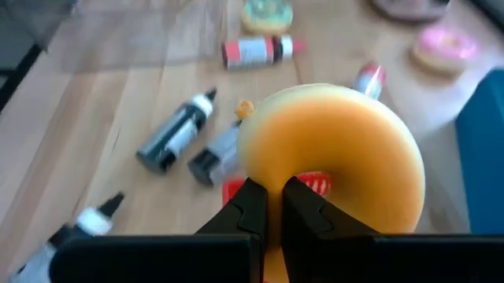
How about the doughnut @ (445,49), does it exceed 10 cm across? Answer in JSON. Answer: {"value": false}
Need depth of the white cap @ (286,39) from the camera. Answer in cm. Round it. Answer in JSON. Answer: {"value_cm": 35}
